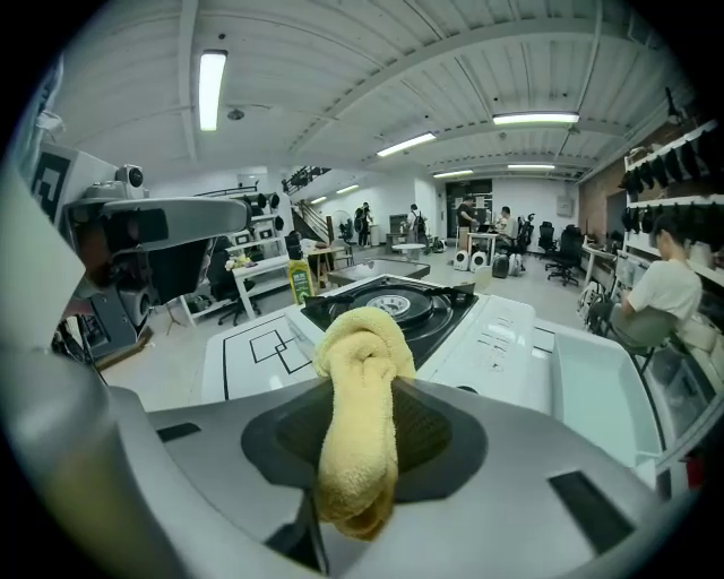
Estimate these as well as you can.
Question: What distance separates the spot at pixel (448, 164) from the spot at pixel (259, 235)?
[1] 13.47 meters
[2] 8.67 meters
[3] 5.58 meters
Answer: [3]

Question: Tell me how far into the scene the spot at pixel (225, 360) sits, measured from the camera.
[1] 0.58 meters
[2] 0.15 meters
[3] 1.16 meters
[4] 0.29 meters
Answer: [4]

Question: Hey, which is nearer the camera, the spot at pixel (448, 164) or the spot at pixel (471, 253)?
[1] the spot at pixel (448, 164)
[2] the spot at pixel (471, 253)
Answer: [2]

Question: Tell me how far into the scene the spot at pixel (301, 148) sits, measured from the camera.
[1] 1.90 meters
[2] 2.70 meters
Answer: [2]

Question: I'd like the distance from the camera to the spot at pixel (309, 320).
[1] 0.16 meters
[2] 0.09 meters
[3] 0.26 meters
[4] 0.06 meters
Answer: [3]

